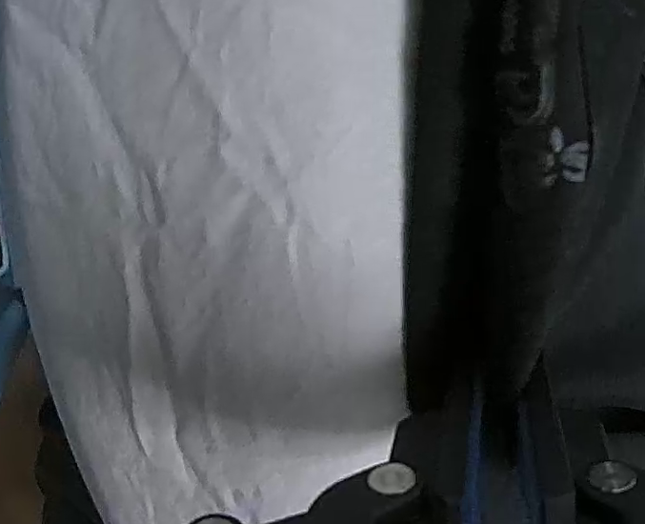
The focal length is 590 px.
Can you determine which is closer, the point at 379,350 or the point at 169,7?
the point at 169,7

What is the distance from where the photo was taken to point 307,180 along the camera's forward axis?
0.408ft

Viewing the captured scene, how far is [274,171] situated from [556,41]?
0.204 ft

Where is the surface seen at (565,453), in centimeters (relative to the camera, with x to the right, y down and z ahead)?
(3.7, 3.1, 8.3)

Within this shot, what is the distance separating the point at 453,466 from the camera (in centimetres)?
8.6

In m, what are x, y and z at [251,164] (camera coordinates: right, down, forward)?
(-0.015, -0.020, 0.120)

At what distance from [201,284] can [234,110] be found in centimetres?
3.6

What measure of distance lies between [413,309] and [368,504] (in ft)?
0.225

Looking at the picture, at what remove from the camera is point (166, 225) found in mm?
117

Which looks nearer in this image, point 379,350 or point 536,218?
point 536,218

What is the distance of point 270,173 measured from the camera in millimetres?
121

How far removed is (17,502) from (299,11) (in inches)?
29.33

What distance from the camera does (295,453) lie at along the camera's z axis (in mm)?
137

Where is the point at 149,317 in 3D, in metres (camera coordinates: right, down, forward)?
(-0.037, 0.012, 0.119)

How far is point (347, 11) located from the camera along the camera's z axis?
0.389 ft

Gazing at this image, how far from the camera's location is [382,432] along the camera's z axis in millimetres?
144

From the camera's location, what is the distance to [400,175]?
131 millimetres

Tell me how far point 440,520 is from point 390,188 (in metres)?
0.076

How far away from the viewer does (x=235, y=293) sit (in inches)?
4.92
